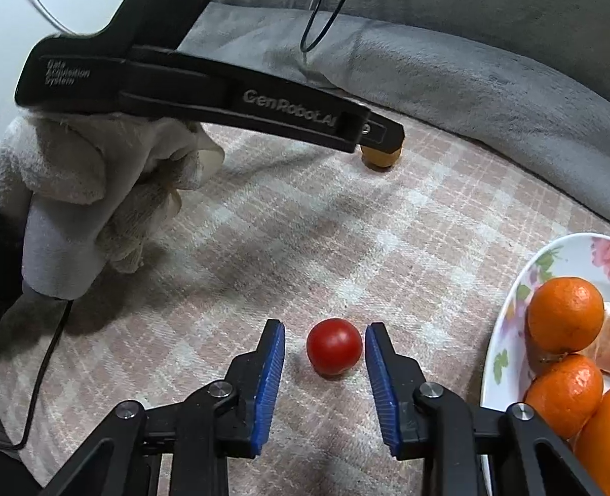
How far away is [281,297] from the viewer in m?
0.165

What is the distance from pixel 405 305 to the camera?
0.505ft

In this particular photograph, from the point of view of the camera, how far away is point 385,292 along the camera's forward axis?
159 mm

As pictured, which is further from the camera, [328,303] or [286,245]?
[286,245]

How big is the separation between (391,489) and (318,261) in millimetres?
126

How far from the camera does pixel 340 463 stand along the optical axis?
114mm

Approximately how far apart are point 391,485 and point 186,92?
6.51 inches

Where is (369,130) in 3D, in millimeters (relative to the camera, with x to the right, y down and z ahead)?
(31, -59, 146)

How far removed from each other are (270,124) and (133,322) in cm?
14.4

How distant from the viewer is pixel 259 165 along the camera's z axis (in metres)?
0.225

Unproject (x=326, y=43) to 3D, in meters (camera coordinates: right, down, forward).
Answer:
(0.017, -0.185, 0.238)

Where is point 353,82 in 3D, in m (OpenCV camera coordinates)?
(0.041, -0.146, 0.245)

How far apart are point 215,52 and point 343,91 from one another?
173mm

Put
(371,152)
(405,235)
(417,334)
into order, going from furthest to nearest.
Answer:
1. (371,152)
2. (405,235)
3. (417,334)

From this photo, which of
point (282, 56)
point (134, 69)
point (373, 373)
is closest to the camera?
point (134, 69)

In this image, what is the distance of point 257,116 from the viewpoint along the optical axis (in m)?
0.087

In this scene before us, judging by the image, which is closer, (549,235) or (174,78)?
(174,78)

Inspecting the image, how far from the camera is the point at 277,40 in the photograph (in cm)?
26.8

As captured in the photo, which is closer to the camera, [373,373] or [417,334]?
[373,373]

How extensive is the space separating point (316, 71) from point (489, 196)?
189 mm

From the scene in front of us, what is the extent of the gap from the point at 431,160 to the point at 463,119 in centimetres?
4.8

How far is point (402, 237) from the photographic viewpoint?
0.579 feet

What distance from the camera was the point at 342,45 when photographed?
9.04 inches
